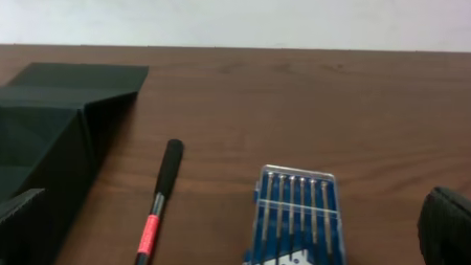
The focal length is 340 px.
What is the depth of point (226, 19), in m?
0.606
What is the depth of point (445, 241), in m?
0.083
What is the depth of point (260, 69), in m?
0.554
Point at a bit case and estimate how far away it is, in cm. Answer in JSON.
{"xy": [296, 258], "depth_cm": 26.4}
